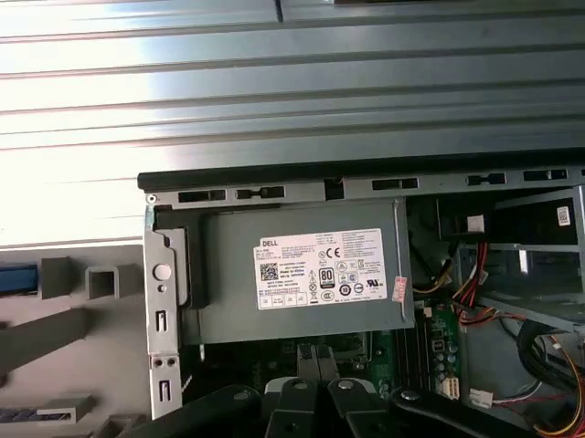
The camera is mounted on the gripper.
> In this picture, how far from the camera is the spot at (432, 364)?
~34.8 cm
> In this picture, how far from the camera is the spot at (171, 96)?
~38.0 cm
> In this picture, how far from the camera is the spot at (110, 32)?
~38.2 cm
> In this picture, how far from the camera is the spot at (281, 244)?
~21.5 cm
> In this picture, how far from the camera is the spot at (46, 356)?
~35.5 cm
